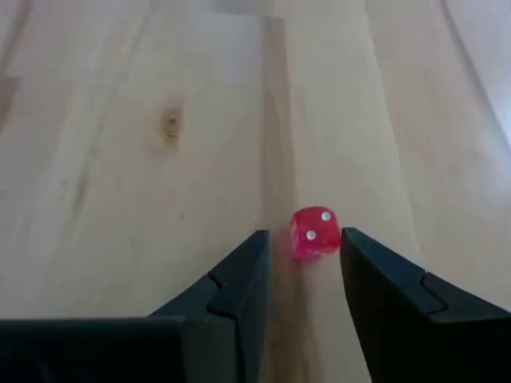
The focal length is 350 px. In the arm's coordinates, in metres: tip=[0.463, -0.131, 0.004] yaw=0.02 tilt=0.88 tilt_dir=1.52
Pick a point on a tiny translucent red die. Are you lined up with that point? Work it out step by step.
Tiny translucent red die: at (315, 234)
Going straight down, the gripper lands at: (312, 248)
Offset right in the image ≈ 0.000 m
Offset up in the image ≈ 0.004 m
Image right, in the arm's axes = (cos(yaw), sin(yaw)) = (cos(0.02), sin(0.02)) = (1.000, 0.020)
Image up, in the arm's axes = (-sin(yaw), cos(yaw)) = (-0.020, 1.000)
Move = offset right × image right + offset up × image up = 0.000 × (1.000, 0.020) + 0.004 × (-0.020, 1.000) = (0.000, 0.004) m
Goal = tip + move = (0.463, -0.131) + (0.000, 0.004) = (0.463, -0.127) m
Length of the move = √(0.000² + 0.004²) = 0.004 m
Lined up (within 0.02 m)? 0.004 < 0.02, so yes
